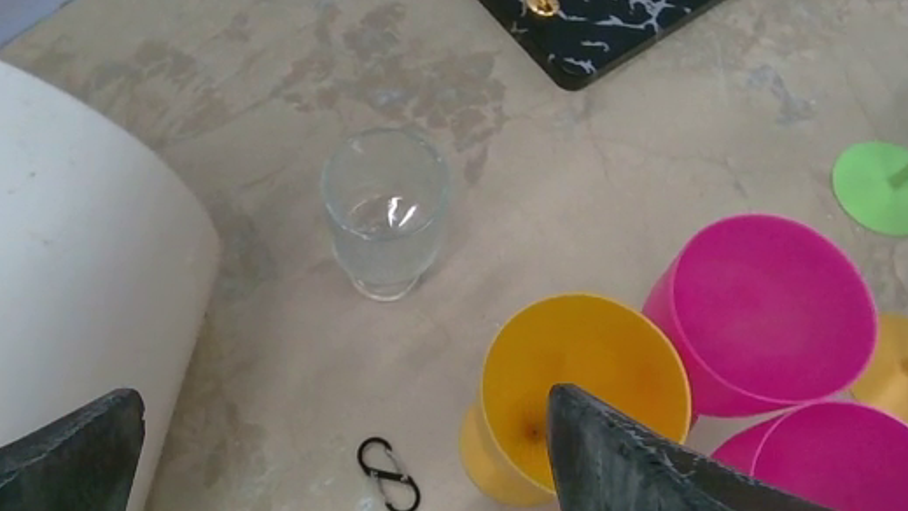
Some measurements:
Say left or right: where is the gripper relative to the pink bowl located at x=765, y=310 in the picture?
left
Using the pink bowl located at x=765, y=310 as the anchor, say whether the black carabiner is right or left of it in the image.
left
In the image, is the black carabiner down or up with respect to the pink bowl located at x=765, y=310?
down
